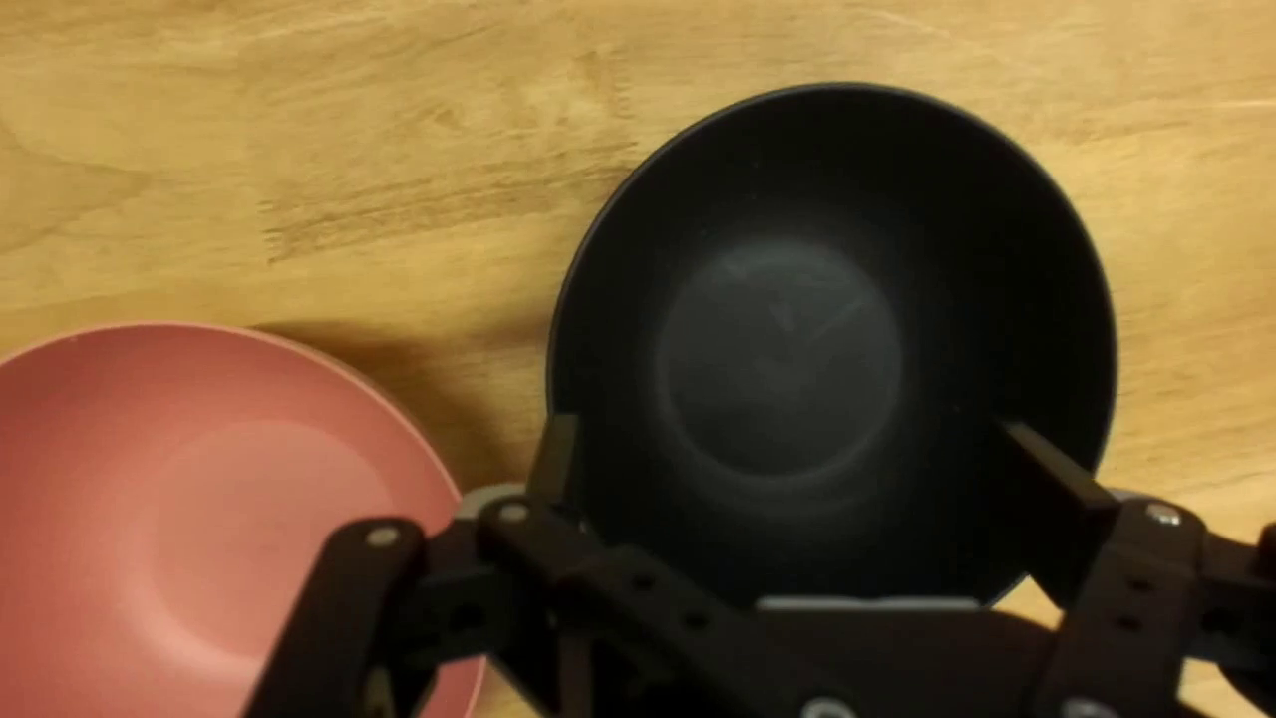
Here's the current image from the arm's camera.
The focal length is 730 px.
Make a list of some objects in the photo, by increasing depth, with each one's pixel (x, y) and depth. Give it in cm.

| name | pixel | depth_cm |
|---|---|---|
| pink bowl | [169, 493] | 26.4 |
| black bowl | [790, 348] | 27.0 |

